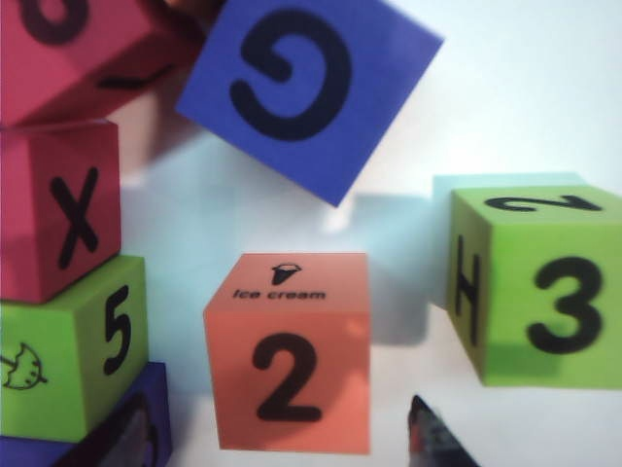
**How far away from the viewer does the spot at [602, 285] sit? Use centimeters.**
11.9 cm

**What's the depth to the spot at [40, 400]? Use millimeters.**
143 mm

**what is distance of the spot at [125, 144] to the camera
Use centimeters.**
16.7 cm

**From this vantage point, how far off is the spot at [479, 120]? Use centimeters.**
15.6 cm

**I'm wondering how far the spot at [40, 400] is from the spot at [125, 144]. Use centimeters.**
9.3 cm

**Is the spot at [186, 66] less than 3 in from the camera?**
no

